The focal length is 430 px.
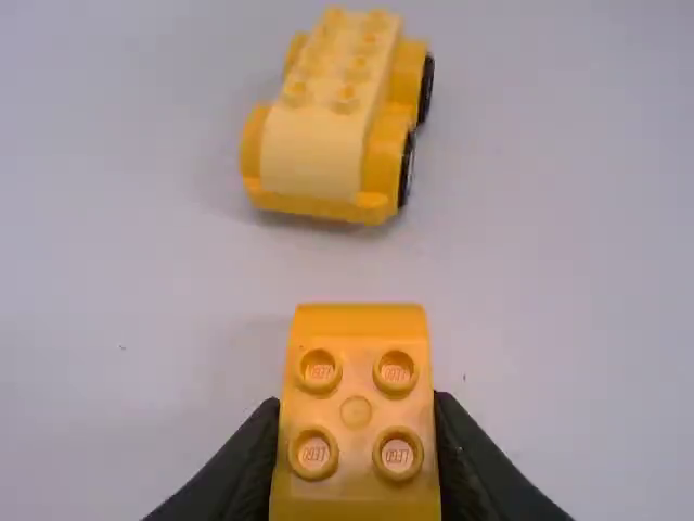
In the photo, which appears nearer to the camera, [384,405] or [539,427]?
[384,405]

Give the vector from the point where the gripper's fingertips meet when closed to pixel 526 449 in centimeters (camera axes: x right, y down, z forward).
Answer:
(4.7, 1.7, 2.2)

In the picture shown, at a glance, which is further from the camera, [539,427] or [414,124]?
[414,124]

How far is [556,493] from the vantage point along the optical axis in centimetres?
11.1

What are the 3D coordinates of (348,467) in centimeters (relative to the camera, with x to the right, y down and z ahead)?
(-0.2, 3.9, 8.1)

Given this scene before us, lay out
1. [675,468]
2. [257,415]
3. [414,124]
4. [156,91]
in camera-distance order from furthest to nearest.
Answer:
[156,91] > [414,124] > [675,468] > [257,415]

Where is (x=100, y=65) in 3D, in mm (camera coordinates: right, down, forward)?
(-142, -110, 232)

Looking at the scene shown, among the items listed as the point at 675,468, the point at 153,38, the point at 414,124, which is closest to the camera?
the point at 675,468

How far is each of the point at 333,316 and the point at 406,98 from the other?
0.315 ft

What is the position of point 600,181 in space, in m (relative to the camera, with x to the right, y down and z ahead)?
(0.099, -0.034, 0.170)

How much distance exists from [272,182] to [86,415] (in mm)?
91

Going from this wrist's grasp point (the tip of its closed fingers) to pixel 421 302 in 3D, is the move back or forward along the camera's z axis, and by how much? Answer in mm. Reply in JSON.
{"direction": "forward", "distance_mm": 48}

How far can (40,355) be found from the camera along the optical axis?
0.453ft

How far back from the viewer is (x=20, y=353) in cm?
13.9

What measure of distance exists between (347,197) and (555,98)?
0.428 feet

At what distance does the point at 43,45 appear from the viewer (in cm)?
24.7

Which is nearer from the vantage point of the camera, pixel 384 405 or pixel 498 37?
pixel 384 405

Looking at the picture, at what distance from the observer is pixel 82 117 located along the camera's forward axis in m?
0.21

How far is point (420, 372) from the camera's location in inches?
3.54

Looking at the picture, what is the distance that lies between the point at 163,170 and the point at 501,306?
15.0 cm

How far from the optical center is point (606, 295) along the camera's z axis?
14.2 cm

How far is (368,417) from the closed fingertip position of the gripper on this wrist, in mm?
10

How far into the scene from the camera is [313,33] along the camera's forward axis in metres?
0.16

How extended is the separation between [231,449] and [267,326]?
0.242ft

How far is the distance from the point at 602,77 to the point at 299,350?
209mm

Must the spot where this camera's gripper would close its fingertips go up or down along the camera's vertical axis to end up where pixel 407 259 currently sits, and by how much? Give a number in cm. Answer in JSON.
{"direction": "up", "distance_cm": 3.6}

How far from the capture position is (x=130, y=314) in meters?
0.14
